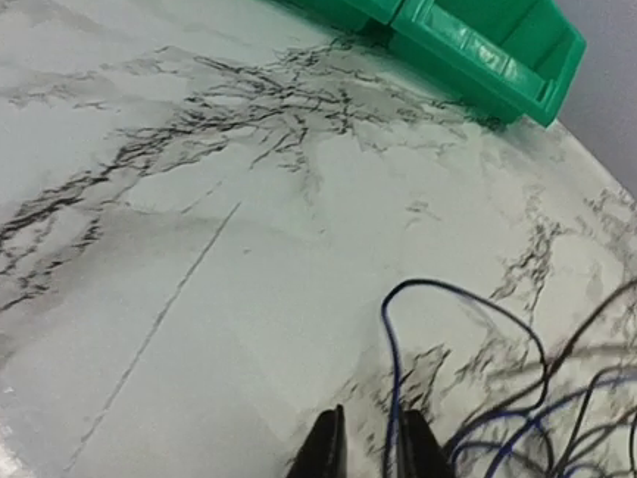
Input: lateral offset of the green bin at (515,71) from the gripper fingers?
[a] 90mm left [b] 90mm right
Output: b
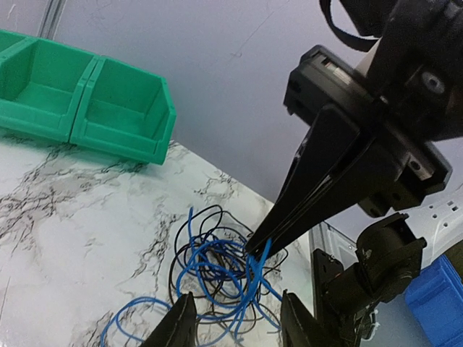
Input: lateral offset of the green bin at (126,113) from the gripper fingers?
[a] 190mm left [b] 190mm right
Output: a
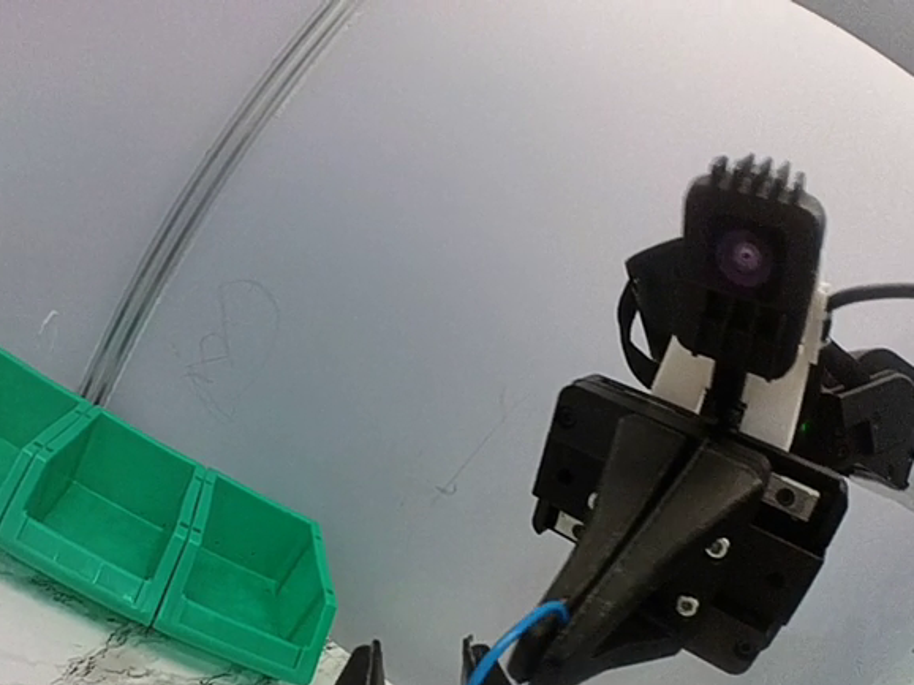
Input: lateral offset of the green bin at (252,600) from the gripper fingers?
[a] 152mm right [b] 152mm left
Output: b
